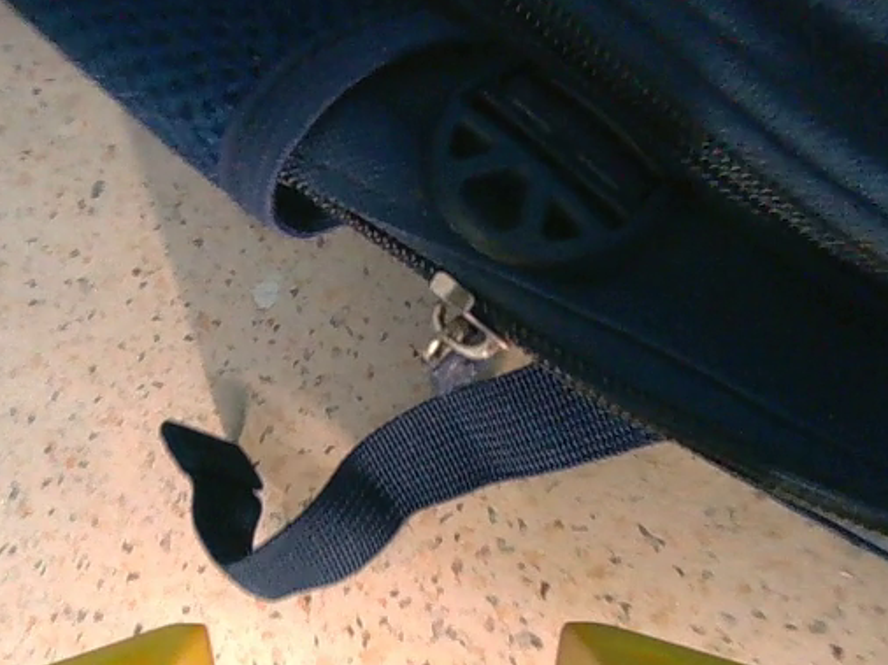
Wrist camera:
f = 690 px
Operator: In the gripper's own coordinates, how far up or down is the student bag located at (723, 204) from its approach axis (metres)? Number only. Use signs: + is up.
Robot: 0.057
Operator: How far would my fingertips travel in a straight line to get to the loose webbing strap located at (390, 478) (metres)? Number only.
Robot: 0.068
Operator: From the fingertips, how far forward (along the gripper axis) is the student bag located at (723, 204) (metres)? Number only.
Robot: 0.022
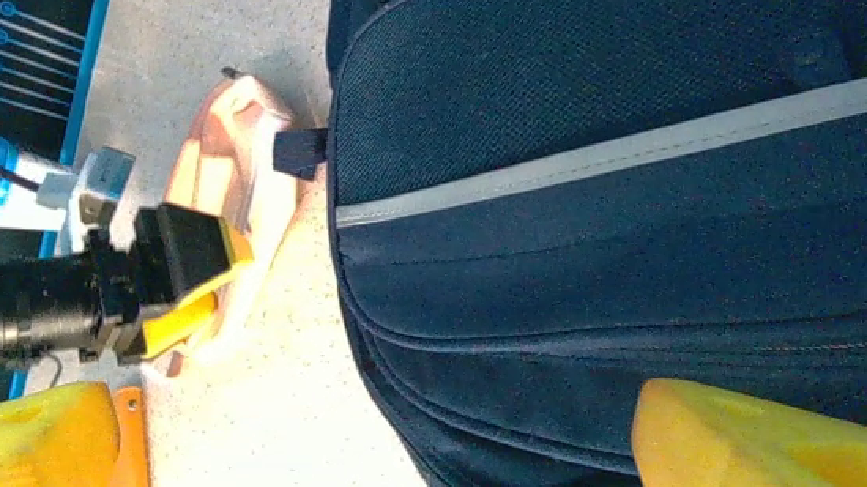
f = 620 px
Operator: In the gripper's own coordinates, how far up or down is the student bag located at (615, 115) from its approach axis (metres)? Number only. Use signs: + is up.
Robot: 0.010
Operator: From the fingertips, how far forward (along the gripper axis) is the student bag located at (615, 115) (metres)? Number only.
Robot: 0.105
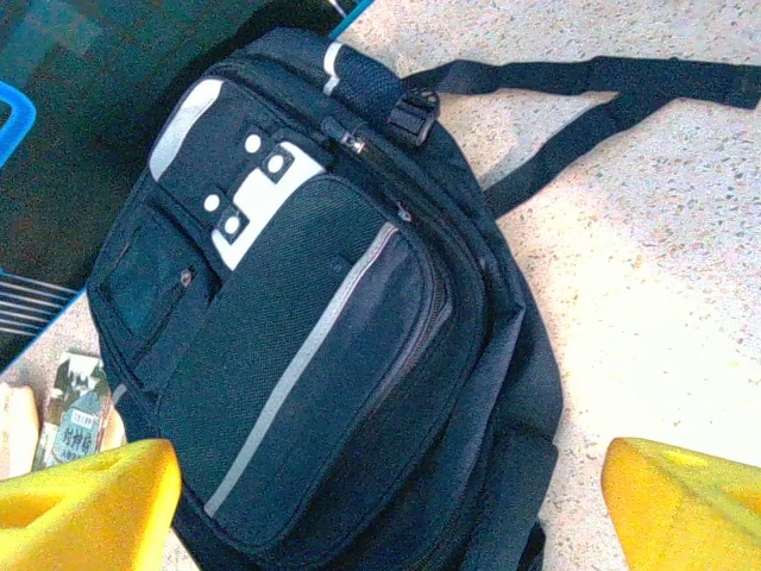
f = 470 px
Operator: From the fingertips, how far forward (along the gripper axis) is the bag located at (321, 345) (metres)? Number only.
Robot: 0.169
